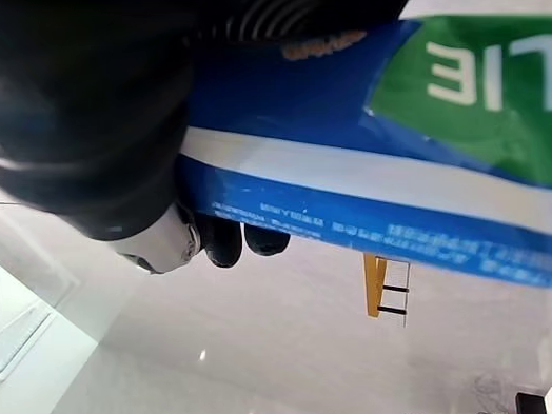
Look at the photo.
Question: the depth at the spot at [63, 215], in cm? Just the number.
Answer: 7.1

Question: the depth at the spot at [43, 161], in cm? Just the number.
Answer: 5.9

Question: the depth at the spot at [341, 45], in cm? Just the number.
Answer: 8.1

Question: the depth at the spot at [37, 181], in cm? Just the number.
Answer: 6.2

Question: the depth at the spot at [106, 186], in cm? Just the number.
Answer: 6.8

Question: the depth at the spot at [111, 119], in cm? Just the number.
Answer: 6.0

